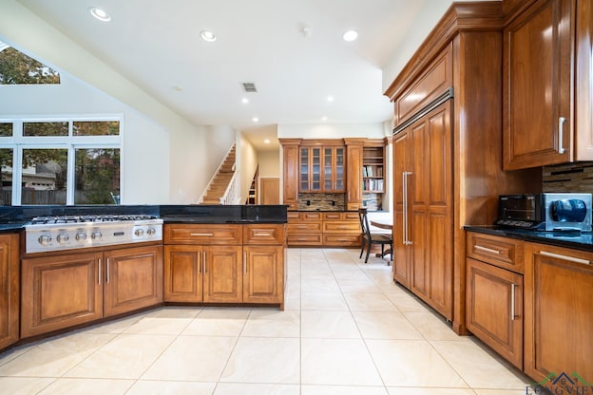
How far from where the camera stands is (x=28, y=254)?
5.75 ft

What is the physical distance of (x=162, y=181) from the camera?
5.08 m

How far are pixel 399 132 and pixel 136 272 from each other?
3.30 m

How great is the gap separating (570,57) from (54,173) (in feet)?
25.8

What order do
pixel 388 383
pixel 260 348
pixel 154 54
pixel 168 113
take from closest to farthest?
pixel 388 383, pixel 260 348, pixel 154 54, pixel 168 113

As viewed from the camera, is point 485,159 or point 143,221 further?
point 143,221

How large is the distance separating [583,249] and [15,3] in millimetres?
4621

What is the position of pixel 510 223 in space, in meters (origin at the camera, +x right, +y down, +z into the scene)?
(1.57, 0.19, 1.68)

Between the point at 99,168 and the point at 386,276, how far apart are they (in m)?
6.31

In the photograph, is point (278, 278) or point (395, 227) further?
point (395, 227)

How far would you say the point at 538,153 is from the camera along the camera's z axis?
5.10 ft

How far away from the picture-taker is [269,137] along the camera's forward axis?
7.19 meters

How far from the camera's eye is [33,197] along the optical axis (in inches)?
199

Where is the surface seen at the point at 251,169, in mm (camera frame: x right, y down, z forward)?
(-1561, -961, 7978)

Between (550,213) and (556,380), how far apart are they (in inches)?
37.6

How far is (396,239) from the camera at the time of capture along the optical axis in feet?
9.84

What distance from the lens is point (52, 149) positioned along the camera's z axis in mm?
5116

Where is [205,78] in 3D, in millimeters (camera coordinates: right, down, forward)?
(-1424, -1867, 3633)

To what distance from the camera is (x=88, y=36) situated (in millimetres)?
2668

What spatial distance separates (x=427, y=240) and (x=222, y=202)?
461 centimetres

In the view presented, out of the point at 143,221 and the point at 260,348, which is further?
the point at 143,221

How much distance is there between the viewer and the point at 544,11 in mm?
1504

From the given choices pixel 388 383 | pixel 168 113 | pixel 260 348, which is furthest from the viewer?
pixel 168 113
